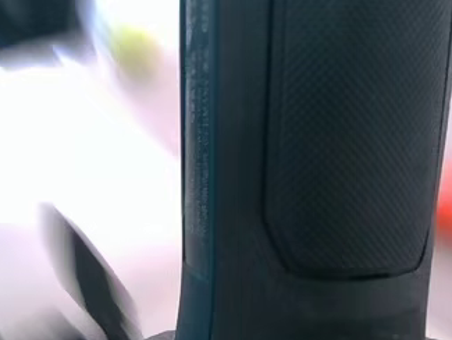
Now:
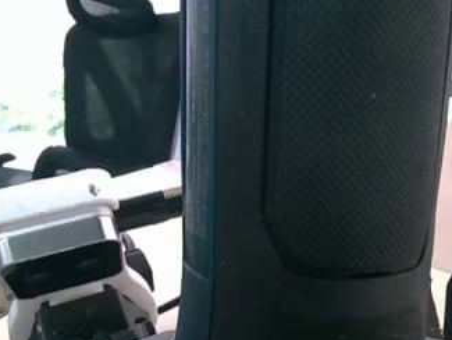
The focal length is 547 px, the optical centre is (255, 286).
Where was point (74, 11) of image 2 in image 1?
out of view
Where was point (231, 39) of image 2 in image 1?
on the gripper
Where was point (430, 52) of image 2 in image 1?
on the gripper
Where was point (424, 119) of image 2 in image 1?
on the gripper
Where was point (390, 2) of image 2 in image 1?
on the gripper
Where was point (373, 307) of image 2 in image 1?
on the gripper
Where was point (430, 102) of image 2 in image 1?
on the gripper
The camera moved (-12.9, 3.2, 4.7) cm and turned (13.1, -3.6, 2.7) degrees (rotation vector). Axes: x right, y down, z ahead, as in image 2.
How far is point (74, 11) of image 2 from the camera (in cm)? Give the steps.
Same point in image 1: out of view, so can't triangulate
Depth ≈ 129.8 cm
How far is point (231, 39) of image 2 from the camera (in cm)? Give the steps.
Same point in image 1: it moves with the camera, so can't triangulate
Depth ≈ 6.1 cm
